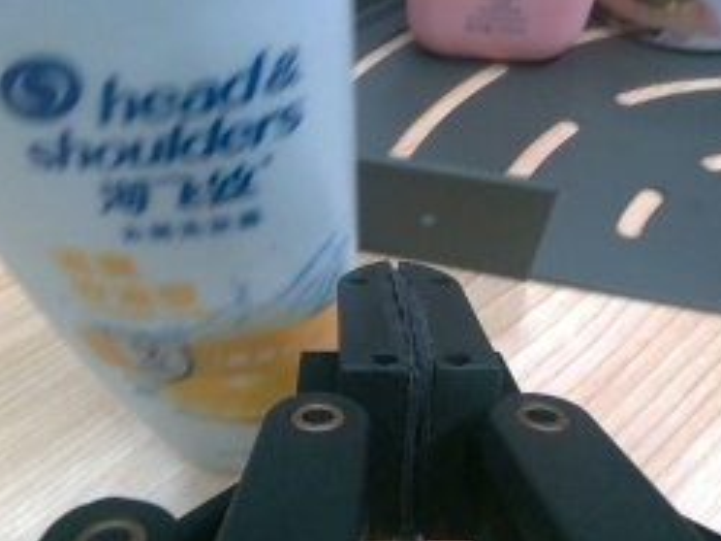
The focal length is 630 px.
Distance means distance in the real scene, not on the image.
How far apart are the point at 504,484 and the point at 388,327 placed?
0.090 feet

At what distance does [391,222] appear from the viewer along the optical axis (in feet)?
0.618

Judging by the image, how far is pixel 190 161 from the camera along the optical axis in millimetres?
77

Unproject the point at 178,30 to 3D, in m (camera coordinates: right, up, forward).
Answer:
(-0.019, 0.025, 0.065)

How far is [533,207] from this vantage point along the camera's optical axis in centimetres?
16.9

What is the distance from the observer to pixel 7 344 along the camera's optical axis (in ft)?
0.607

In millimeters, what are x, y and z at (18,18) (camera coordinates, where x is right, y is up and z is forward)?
(-33, 24, 61)

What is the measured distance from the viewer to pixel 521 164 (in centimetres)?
22.4

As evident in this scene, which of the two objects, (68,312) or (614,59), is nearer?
(68,312)

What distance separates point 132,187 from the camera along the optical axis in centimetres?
7.8

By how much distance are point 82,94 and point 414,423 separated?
0.055m

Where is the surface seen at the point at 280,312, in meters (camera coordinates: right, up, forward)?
(-0.012, -0.006, 0.092)

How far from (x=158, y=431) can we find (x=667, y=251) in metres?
0.159

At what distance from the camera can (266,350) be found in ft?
0.313

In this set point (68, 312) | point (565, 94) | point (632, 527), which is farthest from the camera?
point (565, 94)

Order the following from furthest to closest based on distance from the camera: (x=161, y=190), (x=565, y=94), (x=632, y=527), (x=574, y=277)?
(x=565, y=94) → (x=574, y=277) → (x=161, y=190) → (x=632, y=527)

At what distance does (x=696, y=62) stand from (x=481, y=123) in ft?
0.303

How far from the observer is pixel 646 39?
0.849 feet

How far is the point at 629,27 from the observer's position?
26.0cm

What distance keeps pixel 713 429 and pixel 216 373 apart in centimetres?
13.2

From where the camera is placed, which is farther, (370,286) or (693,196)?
(693,196)

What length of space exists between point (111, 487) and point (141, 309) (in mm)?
86

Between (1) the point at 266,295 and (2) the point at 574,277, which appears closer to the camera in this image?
(1) the point at 266,295
